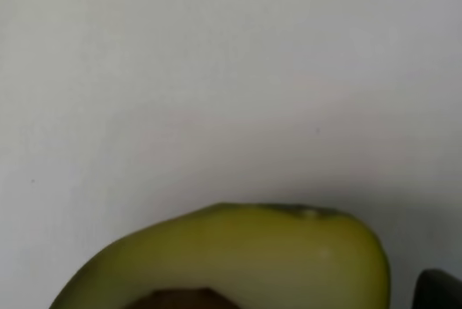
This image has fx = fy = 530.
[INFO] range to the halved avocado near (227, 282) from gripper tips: 1.1 centimeters
